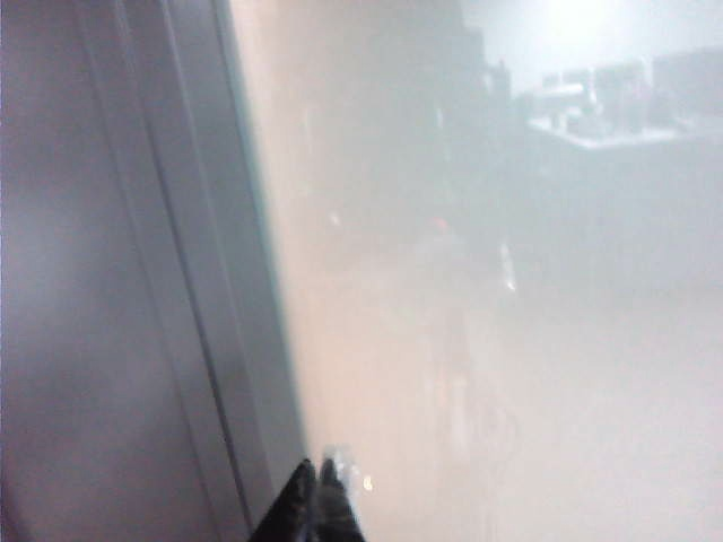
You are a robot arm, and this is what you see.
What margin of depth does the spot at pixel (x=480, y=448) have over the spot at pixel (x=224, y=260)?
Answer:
2.1in
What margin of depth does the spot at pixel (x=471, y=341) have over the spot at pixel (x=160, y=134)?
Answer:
2.2in
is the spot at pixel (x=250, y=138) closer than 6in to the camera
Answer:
No
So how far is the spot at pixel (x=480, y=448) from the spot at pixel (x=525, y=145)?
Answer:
8.5in
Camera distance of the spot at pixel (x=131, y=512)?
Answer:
13.5in
